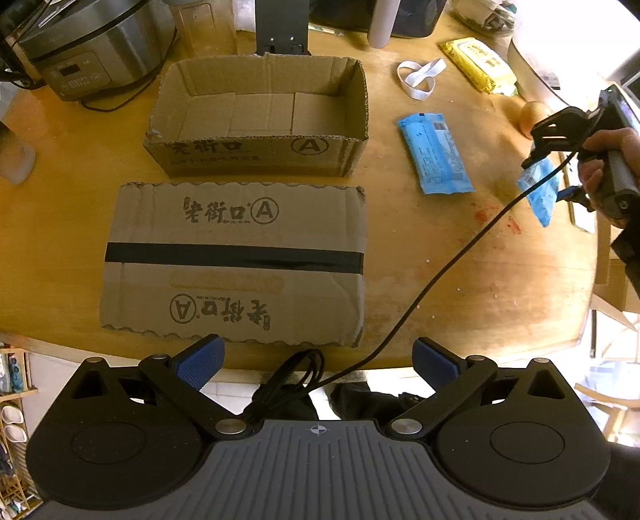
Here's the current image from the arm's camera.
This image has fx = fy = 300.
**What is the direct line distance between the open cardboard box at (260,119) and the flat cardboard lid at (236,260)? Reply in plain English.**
About 18.9 centimetres.

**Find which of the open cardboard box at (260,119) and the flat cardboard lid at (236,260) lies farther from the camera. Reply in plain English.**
It's the open cardboard box.

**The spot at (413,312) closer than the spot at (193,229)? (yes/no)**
No

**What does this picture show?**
It shows a wooden table with an open cardboard box and a matching flat cardboard piece, seen from above a dark gripper, with packets and a kitchen appliance nearby.

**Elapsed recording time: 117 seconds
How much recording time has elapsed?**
The elapsed recording time is 117 seconds.

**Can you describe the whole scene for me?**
A wooden table holds an open, empty cardboard box and, next to it, a flat cardboard piece with a dark stripe, both printed with Chinese characters. Around them are a metallic kitchen appliance, a blue packet, a yellow packet and a roll of white tape or ribbon. A dark gripper fills the bottom of the view, and a hand on the right holds another black device with a cable.

